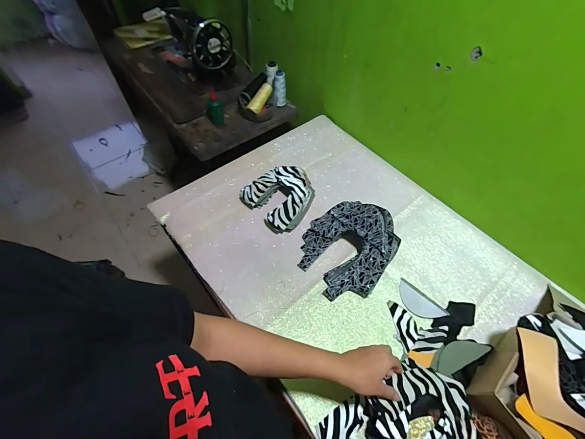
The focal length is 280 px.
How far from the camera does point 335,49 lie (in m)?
0.821

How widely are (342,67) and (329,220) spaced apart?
483 millimetres

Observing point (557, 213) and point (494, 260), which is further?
point (494, 260)

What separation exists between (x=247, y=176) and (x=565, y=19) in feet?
2.159

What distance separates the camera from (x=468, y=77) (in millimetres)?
551

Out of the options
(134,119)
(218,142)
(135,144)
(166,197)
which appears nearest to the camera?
(166,197)

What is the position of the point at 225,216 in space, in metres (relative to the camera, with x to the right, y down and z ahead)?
(-0.169, -0.007, 0.716)

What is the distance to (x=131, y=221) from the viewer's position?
152.9 cm

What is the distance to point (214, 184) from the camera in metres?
0.766

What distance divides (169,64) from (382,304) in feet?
3.440

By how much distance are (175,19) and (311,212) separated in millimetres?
813

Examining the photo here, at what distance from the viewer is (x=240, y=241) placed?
678mm

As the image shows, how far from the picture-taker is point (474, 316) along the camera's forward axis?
590mm

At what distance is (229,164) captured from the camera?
81.3 cm

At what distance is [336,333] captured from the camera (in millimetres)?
567

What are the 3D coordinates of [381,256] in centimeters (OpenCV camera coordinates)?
(18.7, 7.7, 59.4)

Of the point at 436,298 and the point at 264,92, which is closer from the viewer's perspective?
the point at 436,298

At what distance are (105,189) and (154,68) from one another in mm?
1003

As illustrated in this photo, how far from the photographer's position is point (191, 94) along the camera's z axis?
0.954 metres

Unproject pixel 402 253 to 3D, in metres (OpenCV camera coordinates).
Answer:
(0.258, 0.080, 0.662)

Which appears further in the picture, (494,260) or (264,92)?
(264,92)

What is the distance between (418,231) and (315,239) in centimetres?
26.2

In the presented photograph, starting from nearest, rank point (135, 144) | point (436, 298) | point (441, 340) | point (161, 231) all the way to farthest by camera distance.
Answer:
1. point (441, 340)
2. point (436, 298)
3. point (161, 231)
4. point (135, 144)
